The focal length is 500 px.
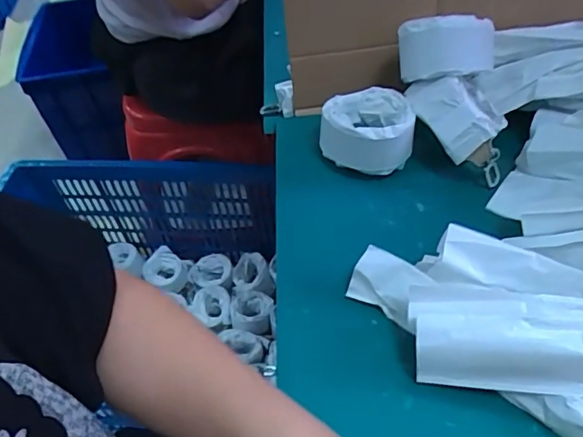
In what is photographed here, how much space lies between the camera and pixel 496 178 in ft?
1.66

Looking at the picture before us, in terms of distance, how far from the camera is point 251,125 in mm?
1032

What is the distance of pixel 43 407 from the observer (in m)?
0.22

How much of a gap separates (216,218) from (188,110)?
0.27 meters

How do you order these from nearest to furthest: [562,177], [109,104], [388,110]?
[562,177], [388,110], [109,104]

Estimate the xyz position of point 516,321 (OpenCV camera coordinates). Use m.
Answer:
(0.159, 0.073, 0.355)

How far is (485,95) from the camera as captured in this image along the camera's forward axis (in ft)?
1.80

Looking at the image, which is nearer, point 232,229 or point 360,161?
point 360,161

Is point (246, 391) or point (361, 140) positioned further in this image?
point (361, 140)

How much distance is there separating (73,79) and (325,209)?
4.171 ft

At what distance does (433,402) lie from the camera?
1.247 feet

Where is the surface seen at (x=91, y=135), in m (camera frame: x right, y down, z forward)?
(-0.660, -0.275, 1.651)

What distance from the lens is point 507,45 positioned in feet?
1.76

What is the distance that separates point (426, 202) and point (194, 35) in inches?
22.24

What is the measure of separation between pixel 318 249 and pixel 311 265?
2.1 cm

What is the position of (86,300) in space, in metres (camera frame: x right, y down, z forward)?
(-0.127, 0.051, 0.312)

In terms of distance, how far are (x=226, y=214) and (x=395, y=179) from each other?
2.232ft

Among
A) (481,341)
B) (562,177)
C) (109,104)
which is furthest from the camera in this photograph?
(109,104)

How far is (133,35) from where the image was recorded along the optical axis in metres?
0.90

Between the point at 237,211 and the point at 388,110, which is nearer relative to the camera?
the point at 388,110

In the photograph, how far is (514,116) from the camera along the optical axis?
530 mm

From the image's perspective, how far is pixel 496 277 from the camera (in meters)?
0.40

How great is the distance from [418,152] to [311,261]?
0.550ft
